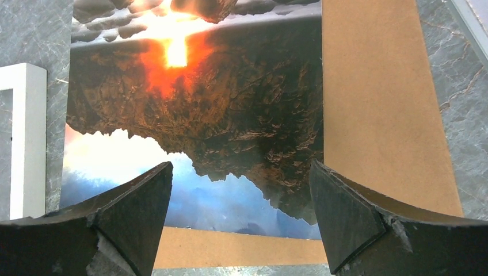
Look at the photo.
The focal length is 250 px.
the thin brown backing board at (387, 150) separation from fingertips (mm): 137
